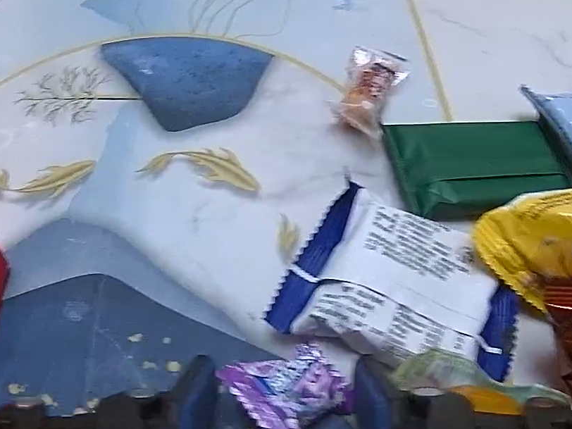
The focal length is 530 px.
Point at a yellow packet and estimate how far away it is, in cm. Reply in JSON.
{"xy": [554, 235], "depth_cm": 16.3}
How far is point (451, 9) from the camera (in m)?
0.293
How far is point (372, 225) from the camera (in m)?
0.181
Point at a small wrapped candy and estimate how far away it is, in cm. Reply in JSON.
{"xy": [371, 86], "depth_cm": 22.8}
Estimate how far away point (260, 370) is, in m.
0.165
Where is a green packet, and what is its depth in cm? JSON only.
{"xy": [472, 167], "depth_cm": 20.9}
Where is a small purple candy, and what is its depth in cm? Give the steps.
Location: (285, 396)
Edges: (247, 417), (321, 354)
Size in the image = √((321 - 247)² + (417 - 354)²) = 97 px
Actual size ≈ 3.1 cm
Depth = focal length × actual size / size in the image = 530 × 3.1 / 97 = 16.9 cm
